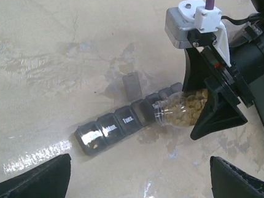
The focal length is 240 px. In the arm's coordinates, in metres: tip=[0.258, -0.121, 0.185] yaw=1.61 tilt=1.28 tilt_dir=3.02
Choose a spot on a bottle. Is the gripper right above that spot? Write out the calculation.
Bottle: pixel (182, 109)
Spot straight below the gripper: (75, 189)
Error right in the picture ~ 0.113 m
Error up in the picture ~ 0.105 m
Picture right, in the arm's axes = (cos(yaw), sin(yaw)) = (cos(1.61), sin(1.61)) = (-0.039, 0.999)
Picture up, in the arm's axes = (-sin(yaw), cos(yaw)) = (-0.999, -0.039)
Move = error right * picture right + error up * picture up = 0.113 * (-0.039, 0.999) + 0.105 * (-0.999, -0.039) = (-0.109, 0.109) m
Target = tip + move = (0.258, -0.121) + (-0.109, 0.109) = (0.149, -0.012) m
Distance to move = sqrt((-0.109)**2 + 0.109**2) = 0.154 m
Lined up (within 0.02 m)? 0.154 >= 0.02, so no
